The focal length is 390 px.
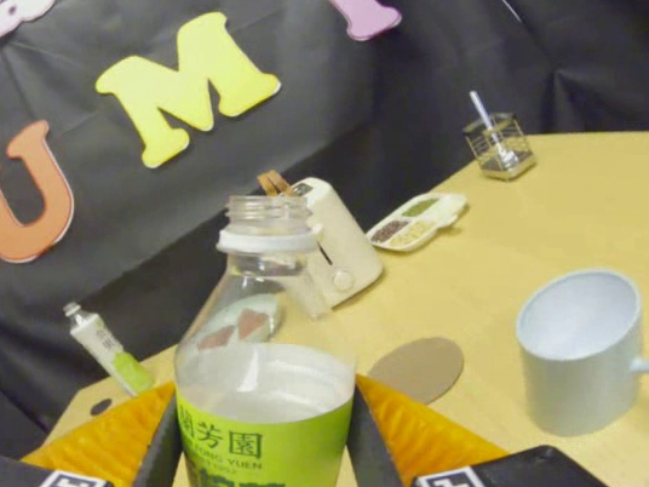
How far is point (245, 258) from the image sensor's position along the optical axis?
12.3cm

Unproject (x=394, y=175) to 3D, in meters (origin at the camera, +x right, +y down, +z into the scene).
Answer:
(0.156, -0.170, 0.843)

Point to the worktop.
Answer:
(645, 194)

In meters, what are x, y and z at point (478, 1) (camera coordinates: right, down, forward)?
(0.460, -0.740, 0.806)

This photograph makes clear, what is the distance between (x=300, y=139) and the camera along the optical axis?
2.585 ft

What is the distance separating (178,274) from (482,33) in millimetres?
1022

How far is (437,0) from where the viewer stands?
0.791 meters

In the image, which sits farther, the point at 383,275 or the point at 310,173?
the point at 310,173

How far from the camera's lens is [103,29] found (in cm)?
67.0

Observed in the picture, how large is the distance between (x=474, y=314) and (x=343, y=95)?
24.24 inches

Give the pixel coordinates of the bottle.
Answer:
(263, 437)

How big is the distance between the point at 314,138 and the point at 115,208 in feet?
1.487

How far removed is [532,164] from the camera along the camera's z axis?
2.113 feet

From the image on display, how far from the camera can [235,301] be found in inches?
4.77

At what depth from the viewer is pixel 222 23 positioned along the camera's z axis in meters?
0.726

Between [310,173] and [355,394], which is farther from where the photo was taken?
[310,173]

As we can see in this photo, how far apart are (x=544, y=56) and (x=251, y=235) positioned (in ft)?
3.851

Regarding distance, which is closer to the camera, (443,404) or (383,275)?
(443,404)

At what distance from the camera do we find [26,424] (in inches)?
25.62
